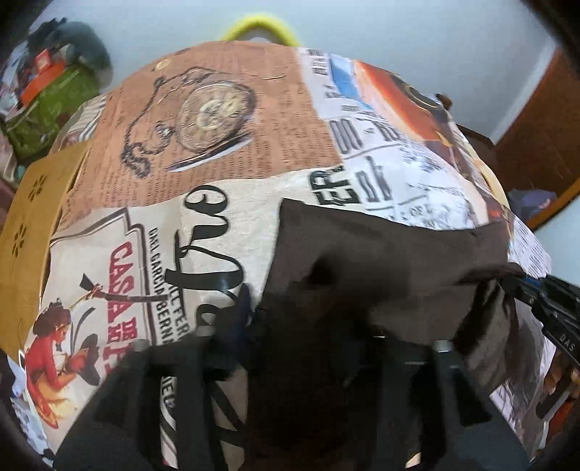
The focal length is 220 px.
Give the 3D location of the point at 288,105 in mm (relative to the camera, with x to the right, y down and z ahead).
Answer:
(-4, -186, 288)

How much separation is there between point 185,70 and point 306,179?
0.325 metres

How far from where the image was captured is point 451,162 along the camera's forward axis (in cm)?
30.4

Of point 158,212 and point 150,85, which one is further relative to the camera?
point 150,85

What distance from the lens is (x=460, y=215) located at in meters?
0.181

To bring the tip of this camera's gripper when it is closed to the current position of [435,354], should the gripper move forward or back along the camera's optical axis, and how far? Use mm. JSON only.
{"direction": "back", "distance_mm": 73}

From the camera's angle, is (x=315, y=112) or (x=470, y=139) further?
(x=470, y=139)

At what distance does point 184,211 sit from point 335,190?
16.1 centimetres

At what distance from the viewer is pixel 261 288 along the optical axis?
0.156 metres

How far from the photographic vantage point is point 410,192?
20.5cm

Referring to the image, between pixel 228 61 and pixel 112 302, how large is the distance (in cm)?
43.2

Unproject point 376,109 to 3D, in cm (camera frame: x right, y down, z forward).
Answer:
(15.3, -22.1, 33.4)

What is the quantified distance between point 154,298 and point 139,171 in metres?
0.189

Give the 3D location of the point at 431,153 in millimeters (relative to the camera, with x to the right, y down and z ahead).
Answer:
(175, -99, 224)

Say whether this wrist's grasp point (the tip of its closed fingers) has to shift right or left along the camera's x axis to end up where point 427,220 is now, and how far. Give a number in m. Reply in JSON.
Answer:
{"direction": "right", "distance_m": 0.134}

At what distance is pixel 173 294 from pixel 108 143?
0.976 feet

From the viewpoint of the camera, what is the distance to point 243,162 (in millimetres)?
254

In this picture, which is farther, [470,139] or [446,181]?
[470,139]

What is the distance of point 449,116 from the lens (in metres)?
0.369

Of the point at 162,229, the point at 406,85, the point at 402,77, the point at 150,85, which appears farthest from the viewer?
the point at 402,77

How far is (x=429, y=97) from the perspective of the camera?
0.379 meters

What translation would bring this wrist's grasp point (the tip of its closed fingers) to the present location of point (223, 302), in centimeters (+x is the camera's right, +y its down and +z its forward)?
(-5.0, 1.6, 2.4)

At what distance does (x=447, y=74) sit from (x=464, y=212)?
153.5cm

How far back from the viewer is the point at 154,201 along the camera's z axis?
245mm

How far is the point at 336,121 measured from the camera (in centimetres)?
26.1

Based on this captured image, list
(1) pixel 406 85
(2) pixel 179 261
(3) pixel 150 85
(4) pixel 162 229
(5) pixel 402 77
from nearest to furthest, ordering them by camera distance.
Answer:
(2) pixel 179 261 → (4) pixel 162 229 → (3) pixel 150 85 → (1) pixel 406 85 → (5) pixel 402 77

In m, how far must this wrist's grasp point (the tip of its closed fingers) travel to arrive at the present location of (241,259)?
0.058
